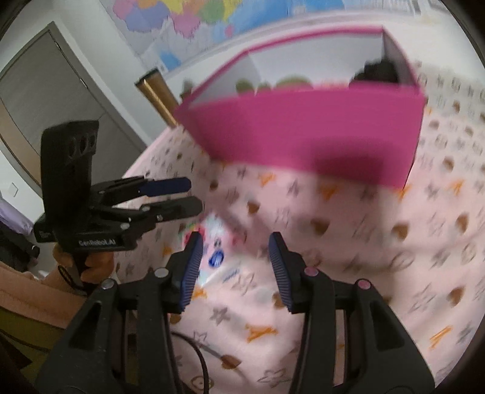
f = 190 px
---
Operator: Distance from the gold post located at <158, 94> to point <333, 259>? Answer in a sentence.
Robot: I get 0.542 m.
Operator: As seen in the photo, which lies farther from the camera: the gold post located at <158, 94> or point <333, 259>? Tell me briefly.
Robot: The gold post located at <158, 94>, I'd say.
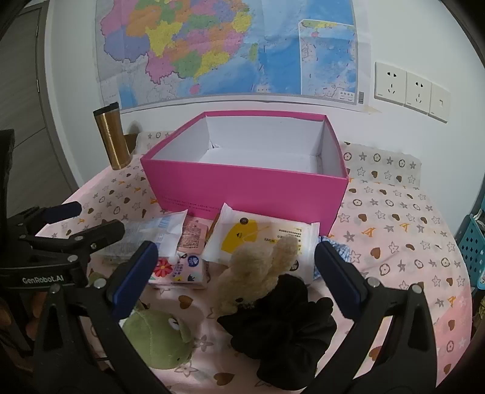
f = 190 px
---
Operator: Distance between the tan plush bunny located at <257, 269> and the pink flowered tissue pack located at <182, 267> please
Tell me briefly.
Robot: Looks like 0.110 m.
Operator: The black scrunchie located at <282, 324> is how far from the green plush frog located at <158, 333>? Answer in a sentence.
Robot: The distance is about 0.106 m.
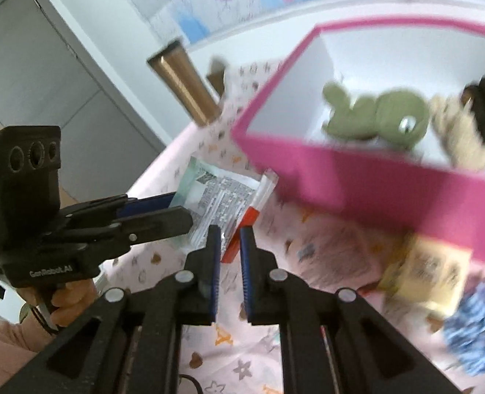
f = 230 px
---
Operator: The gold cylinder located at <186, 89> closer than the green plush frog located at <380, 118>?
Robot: no
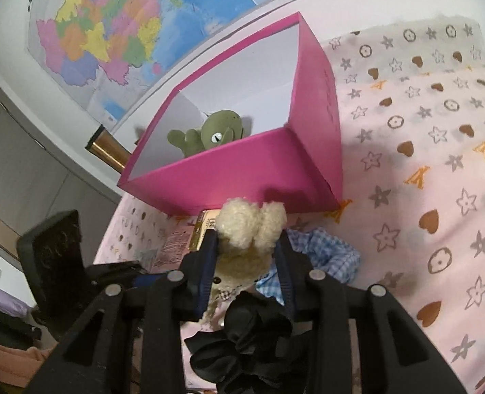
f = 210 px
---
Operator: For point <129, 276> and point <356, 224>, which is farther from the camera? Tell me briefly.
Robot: Point <129, 276>.
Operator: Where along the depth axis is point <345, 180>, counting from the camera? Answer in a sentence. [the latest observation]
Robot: It's roughly 0.177 m from the lens.
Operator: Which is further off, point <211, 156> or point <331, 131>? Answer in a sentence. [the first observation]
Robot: I think point <211, 156>.
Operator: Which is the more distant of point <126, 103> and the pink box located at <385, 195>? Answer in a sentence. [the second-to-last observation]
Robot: Point <126, 103> is more distant.
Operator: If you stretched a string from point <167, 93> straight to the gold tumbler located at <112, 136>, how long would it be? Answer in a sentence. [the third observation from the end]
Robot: They're about 0.204 m apart.
